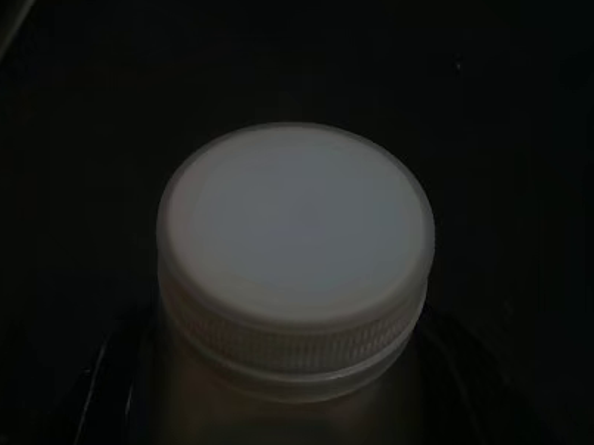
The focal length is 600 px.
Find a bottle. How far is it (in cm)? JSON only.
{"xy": [283, 336], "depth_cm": 6.3}
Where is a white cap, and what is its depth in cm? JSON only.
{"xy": [292, 240], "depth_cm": 7.1}
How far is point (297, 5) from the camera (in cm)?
41.0
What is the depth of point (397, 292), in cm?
6.7
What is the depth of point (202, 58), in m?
0.404
